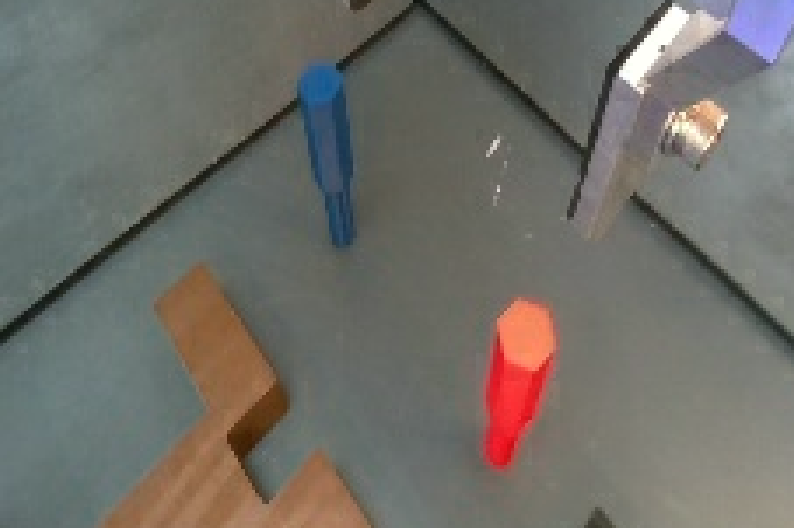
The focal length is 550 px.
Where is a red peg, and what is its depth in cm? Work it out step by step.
Location: (522, 351)
Edge pixels: (491, 380), (543, 389)
Apparent size = sqrt((543 - 491)**2 + (389 - 380)**2) = 53 px
Physical size ~ 2.0 cm
Distance from the camera = focal length * physical size / apparent size = 550 * 2.0 / 53 = 20.8 cm
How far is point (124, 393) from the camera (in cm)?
29.6
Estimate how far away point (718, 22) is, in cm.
10.1
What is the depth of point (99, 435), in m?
0.28
